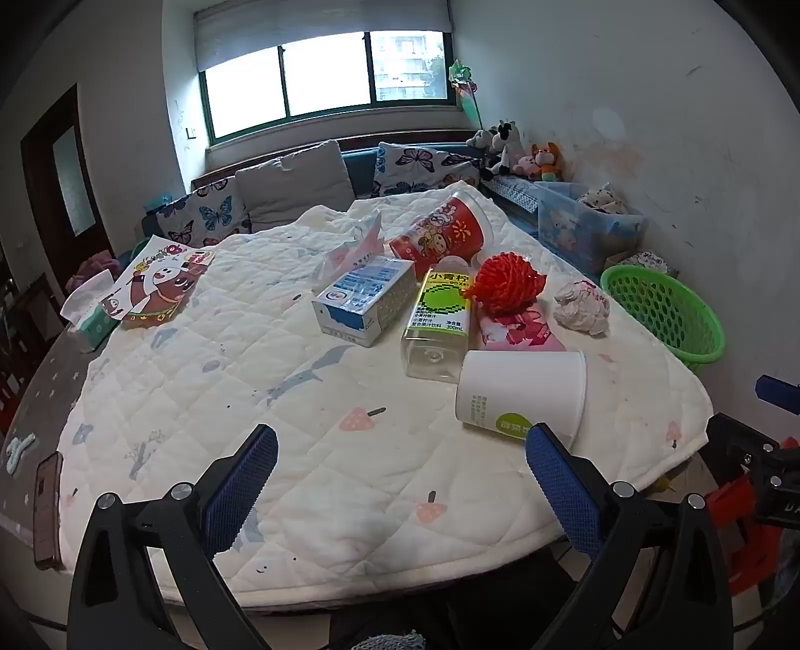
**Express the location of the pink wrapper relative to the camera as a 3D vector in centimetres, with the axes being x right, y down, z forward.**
(10.6, -0.8, 25.4)

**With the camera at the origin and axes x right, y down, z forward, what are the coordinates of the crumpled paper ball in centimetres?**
(18.4, -3.5, 26.7)

